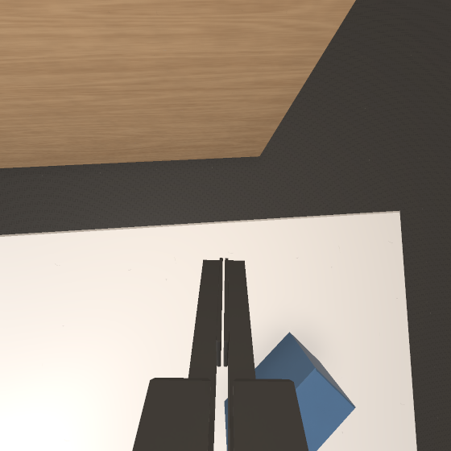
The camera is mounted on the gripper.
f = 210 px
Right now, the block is 15.2 cm from the gripper tips.
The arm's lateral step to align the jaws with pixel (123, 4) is 14.8 cm to the left.
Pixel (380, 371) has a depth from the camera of 25.2 cm.
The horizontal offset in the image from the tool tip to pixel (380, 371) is 18.4 cm to the right.
